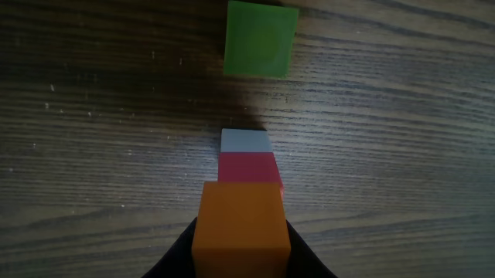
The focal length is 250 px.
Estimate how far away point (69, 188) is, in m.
0.152
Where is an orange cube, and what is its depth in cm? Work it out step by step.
Position in the image: (241, 243)
Edge pixels: (195, 230), (287, 230)
Apparent size = 287 − 195 = 92 px
Actual size ≈ 2.6 cm
Distance from the camera = focal length × actual size ÷ apparent size = 250 × 2.6 ÷ 92 = 7.1 cm
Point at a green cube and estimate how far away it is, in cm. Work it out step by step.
Position in the image: (261, 24)
Edge pixels: (226, 37), (292, 42)
Apparent size = √((292 − 226)² + (42 − 37)²) = 66 px
Actual size ≈ 2.4 cm
Distance from the camera = focal length × actual size ÷ apparent size = 250 × 2.4 ÷ 66 = 9.1 cm
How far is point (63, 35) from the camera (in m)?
0.112
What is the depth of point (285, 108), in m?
0.136
